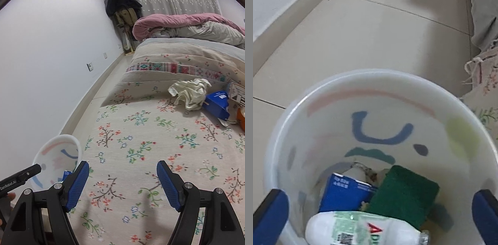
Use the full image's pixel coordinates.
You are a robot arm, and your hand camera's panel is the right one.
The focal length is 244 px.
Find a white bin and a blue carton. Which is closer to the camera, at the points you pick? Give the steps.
White bin: pixel (485, 132), depth: about 20.4 cm
Blue carton: pixel (342, 193), depth: about 25.7 cm
Depths: 20.4 < 25.7
Closer: white bin
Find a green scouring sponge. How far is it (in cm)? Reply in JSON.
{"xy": [403, 195], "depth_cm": 24.8}
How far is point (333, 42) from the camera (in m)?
0.691
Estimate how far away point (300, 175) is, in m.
0.239
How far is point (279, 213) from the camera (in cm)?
9.5
